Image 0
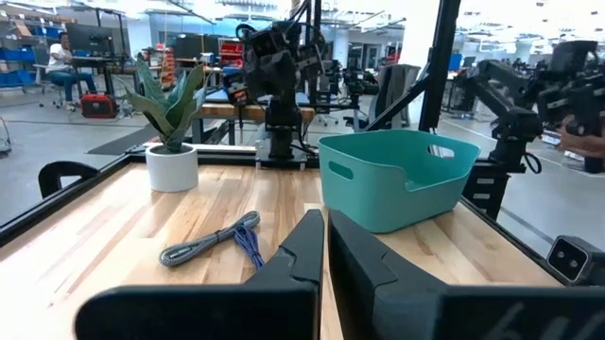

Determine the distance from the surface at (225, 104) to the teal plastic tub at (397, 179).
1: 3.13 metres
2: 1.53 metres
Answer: 2
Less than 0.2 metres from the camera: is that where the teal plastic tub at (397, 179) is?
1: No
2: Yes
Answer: 1
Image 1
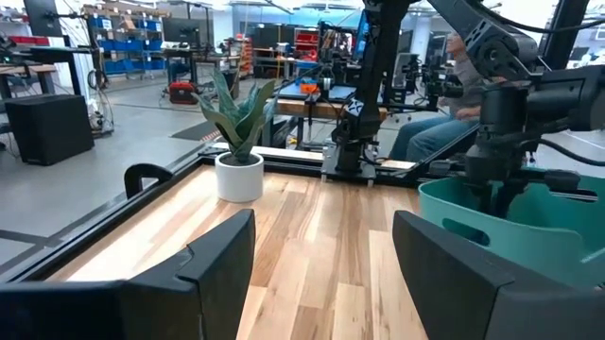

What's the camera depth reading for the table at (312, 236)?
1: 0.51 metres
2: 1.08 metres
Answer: 1
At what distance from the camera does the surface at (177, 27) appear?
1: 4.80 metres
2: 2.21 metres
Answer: 1
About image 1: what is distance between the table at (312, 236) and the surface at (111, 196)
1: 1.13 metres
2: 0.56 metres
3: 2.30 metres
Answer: 3
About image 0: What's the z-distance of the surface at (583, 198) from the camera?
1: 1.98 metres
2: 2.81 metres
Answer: 2
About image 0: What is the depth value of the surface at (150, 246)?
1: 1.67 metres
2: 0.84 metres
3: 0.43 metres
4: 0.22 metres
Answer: 3
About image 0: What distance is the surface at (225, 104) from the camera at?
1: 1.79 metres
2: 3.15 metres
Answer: 1
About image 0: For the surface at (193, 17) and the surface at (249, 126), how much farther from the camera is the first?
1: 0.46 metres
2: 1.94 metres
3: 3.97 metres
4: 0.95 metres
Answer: 2
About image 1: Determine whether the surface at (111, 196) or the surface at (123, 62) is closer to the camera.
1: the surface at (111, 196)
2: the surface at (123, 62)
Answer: 1
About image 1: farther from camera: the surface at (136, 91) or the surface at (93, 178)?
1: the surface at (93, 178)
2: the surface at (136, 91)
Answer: 2
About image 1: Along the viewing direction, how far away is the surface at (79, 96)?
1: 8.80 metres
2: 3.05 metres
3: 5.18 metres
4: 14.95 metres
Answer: 2
